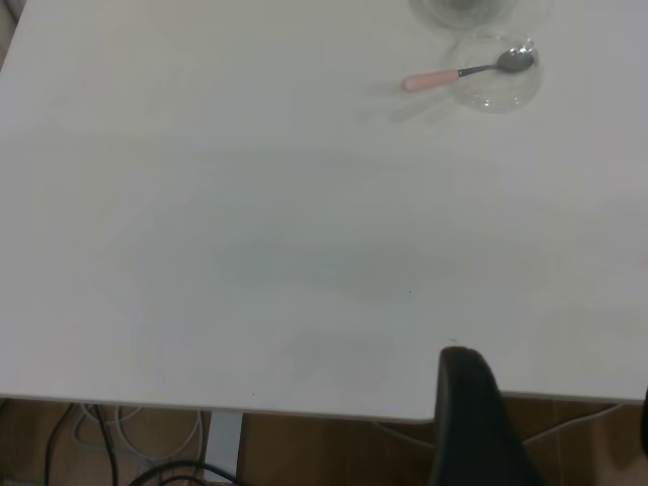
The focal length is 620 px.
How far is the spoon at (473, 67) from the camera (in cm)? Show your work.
Actual span: about 12.5 cm
Opposite edges: (403, 81), (534, 56)
Span in pixels = sqrt((534 - 403)^2 + (81 - 56)^2) = 133 px
Depth = focal length * actual span / span in pixels = 620 * 12.5 / 133 = 58.3 cm
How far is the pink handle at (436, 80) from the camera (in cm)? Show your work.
Actual span: about 5.3 cm
Opposite edges: (402, 85), (459, 77)
Span in pixels = sqrt((459 - 402)^2 + (85 - 77)^2) = 58 px
Depth = focal length * actual span / span in pixels = 620 * 5.3 / 58 = 56.7 cm
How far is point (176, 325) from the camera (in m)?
0.473
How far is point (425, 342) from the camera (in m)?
0.469
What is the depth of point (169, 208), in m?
0.514
